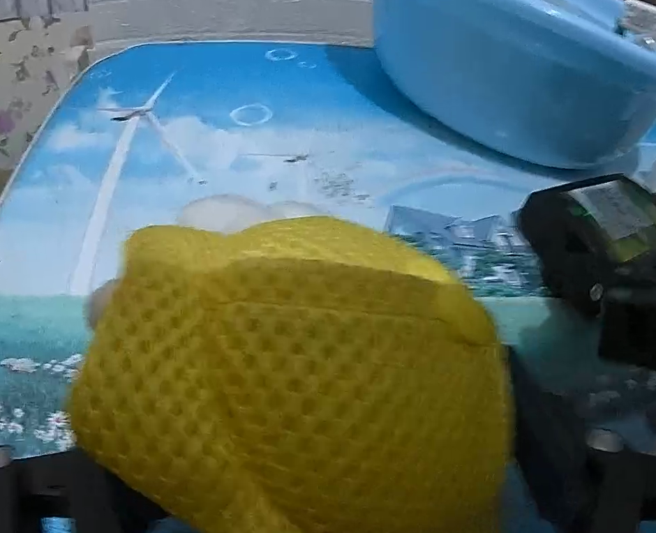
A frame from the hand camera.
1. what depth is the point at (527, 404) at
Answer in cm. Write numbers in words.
eight centimetres
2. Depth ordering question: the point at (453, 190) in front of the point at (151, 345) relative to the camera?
no
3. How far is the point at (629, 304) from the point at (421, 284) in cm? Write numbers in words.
eight centimetres
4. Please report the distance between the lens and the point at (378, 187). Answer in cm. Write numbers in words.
nineteen centimetres
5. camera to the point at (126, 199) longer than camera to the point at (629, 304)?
yes
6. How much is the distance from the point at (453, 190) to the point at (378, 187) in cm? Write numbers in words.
four centimetres
